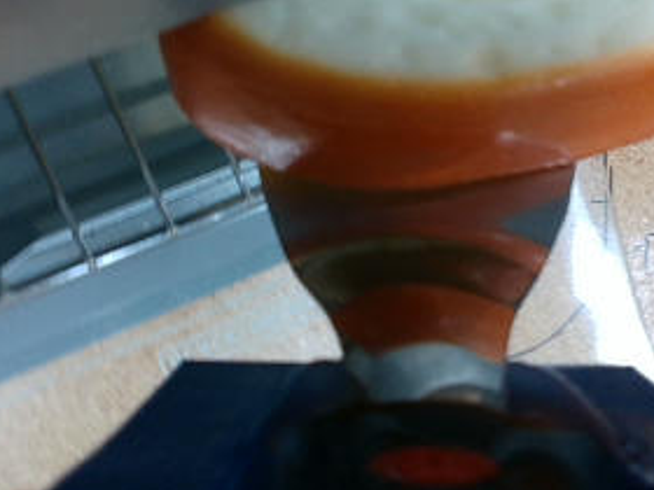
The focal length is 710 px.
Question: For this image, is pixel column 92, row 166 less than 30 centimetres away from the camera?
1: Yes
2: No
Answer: 1

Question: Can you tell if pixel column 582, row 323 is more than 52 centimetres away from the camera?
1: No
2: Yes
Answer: 1

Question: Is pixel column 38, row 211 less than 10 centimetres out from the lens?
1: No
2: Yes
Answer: 1

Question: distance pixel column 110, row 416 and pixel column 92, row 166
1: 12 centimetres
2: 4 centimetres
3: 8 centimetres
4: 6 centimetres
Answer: 1

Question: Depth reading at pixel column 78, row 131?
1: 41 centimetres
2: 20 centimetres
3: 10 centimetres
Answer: 2

